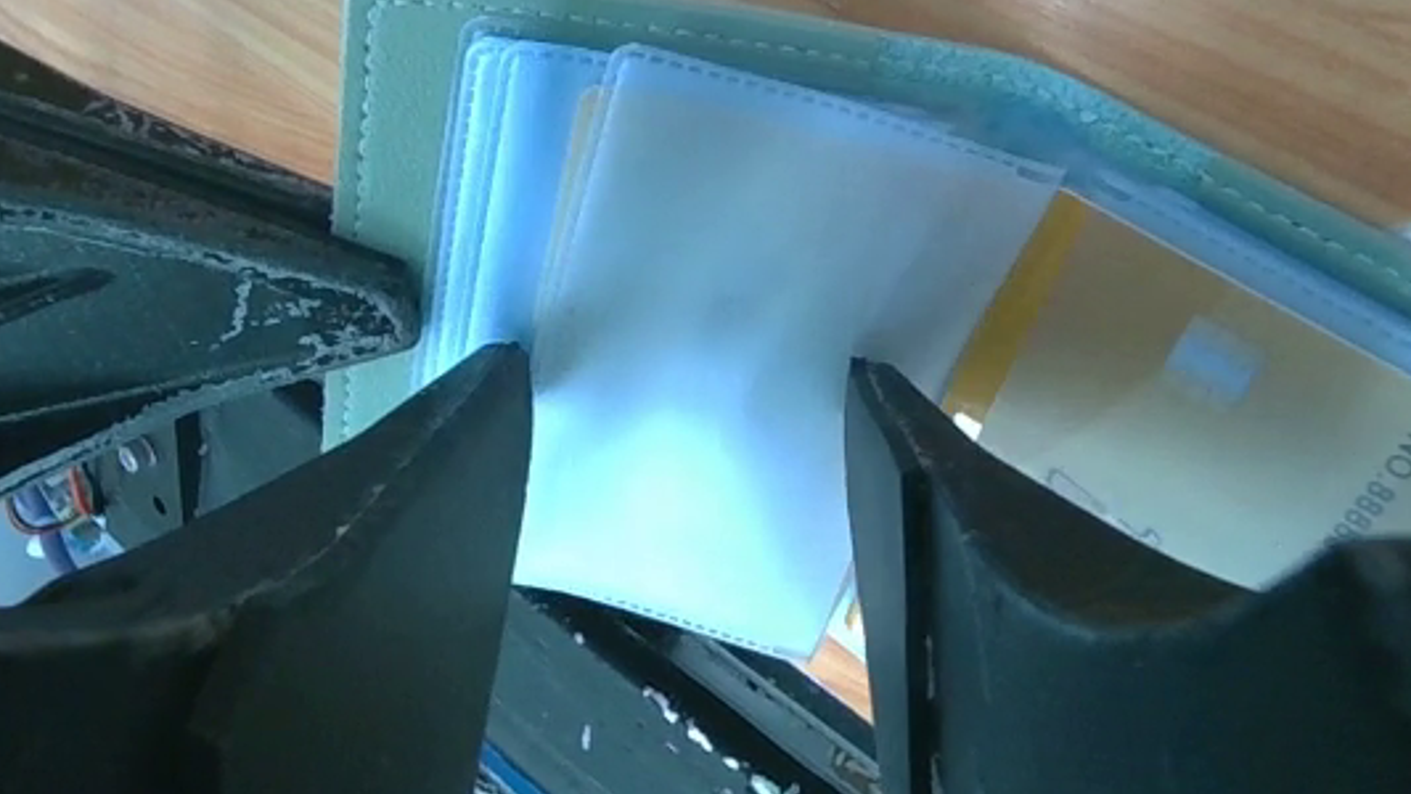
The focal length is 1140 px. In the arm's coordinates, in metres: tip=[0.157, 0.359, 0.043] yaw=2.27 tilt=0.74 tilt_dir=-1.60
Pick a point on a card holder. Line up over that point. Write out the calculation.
Card holder: at (1009, 104)
Where the gripper would land: (684, 374)
Offset right in the picture: about 0.032 m
Offset up in the picture: about 0.037 m
Picture right, in the arm's axes = (cos(yaw), sin(yaw)) = (cos(2.27), sin(2.27)) = (-0.644, 0.765)
Picture up, in the arm's axes = (-sin(yaw), cos(yaw)) = (-0.765, -0.644)
Move = offset right * picture right + offset up * picture up = 0.032 * (-0.644, 0.765) + 0.037 * (-0.765, -0.644) = (-0.049, 0.001) m
Target = tip + move = (0.157, 0.359) + (-0.049, 0.001) = (0.108, 0.360) m
Distance to move = sqrt((-0.049)^2 + 0.001^2) = 0.049 m
Already lined up (within 0.02 m)? 0.049 >= 0.02, so no
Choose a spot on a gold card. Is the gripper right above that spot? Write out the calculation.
Gold card: at (1197, 414)
Where the gripper would land: (684, 374)
Offset right in the picture: about 0.059 m
Offset up in the picture: about 0.005 m (measured in the arm's xy plane; from this camera angle, the point appears below the landing spot)
Picture right, in the arm's axes = (cos(yaw), sin(yaw)) = (cos(2.27), sin(2.27)) = (-0.644, 0.765)
Picture up, in the arm's axes = (-sin(yaw), cos(yaw)) = (-0.765, -0.644)
Move = offset right * picture right + offset up * picture up = 0.059 * (-0.644, 0.765) + 0.005 * (-0.765, -0.644) = (-0.042, 0.042) m
Target = tip + move = (0.157, 0.359) + (-0.042, 0.042) = (0.115, 0.401) m
Distance to move = sqrt((-0.042)^2 + 0.042^2) = 0.059 m
Lined up (within 0.02 m)? 0.059 >= 0.02, so no
